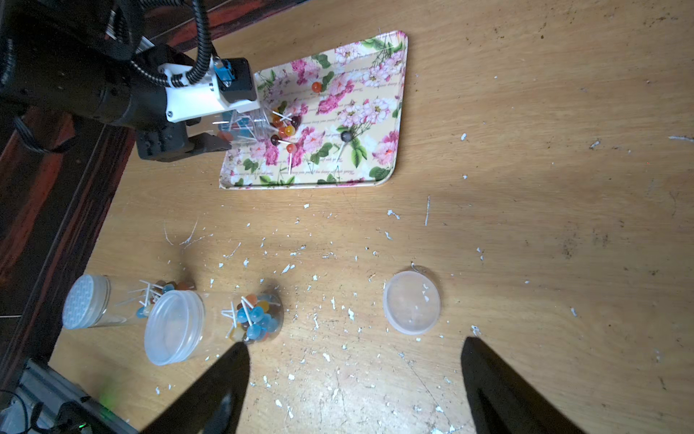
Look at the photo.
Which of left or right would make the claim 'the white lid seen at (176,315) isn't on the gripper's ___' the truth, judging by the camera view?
right
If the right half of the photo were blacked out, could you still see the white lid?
yes
